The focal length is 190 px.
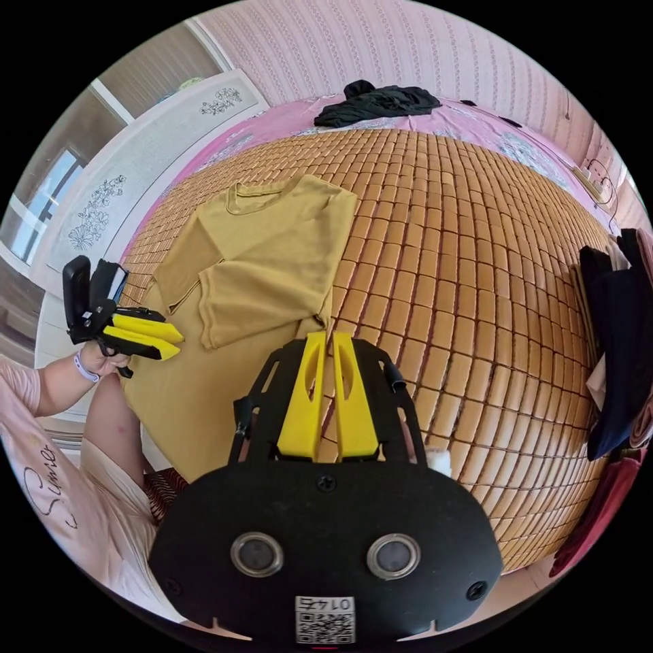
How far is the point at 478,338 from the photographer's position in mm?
162

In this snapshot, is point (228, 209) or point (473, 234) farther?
point (228, 209)

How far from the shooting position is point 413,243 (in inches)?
8.45

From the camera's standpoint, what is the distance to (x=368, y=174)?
10.63 inches

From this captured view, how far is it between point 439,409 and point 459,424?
27 mm

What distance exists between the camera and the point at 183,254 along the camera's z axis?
34.0 centimetres

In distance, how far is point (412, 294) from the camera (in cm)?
19.9

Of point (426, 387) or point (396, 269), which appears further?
point (396, 269)

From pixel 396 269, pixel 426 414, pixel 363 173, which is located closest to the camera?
pixel 426 414

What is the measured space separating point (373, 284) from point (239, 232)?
0.877 ft

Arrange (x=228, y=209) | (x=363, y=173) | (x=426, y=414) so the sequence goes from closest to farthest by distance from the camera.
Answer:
(x=426, y=414), (x=363, y=173), (x=228, y=209)

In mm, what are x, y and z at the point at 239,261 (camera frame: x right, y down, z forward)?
(-141, -115, 275)

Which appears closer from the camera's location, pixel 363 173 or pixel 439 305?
pixel 439 305

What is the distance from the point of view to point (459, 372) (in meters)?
0.160

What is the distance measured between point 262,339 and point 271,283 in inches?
3.02

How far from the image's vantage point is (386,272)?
0.214 m

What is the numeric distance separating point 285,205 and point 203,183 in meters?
0.548

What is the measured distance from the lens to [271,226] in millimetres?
284

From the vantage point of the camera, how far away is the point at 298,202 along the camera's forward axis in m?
0.287

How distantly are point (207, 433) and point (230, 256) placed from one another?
278mm

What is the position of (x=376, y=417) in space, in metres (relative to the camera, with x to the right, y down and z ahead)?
(0.019, 0.032, 0.067)

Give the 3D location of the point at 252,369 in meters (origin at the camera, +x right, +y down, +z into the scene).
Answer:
(-0.089, 0.043, 0.216)

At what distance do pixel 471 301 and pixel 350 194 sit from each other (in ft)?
0.784
